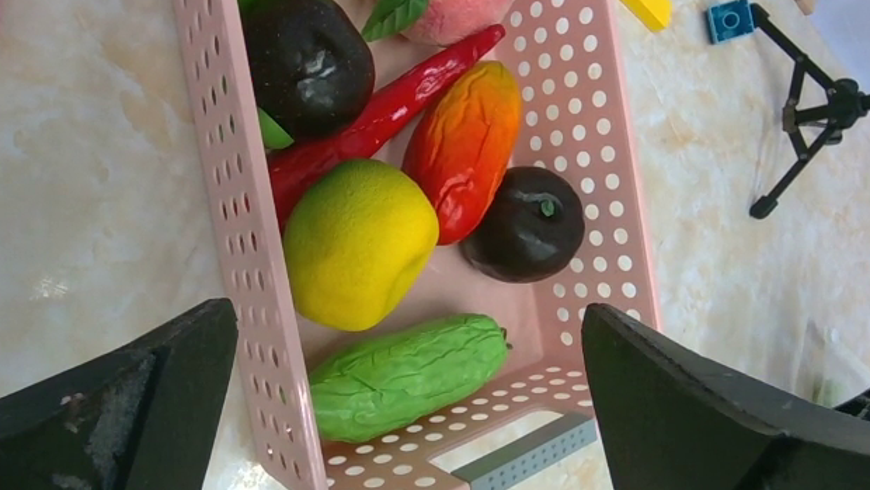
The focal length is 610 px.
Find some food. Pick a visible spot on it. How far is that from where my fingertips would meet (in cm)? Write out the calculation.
Where the fingertips would meet: pixel (404, 319), depth ≈ 14.9 cm
Food: pixel (396, 376), depth ≈ 27.3 cm
Ahead = object depth − fingertip depth = 27.3 − 14.9 = 12.4 cm
Right of the fingertips ≈ -0.4 cm
Down from the fingertips ≈ 4.2 cm
Straight-line distance = √(ahead² + right² + down²) = √(12.4² + (-0.4)² + 4.2²) = 13.1 cm
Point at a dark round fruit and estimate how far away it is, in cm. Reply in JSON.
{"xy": [309, 54], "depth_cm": 23.8}
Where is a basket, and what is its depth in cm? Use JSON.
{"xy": [371, 489], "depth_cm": 24.4}
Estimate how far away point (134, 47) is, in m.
0.260
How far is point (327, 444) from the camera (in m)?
0.289
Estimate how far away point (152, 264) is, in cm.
25.9
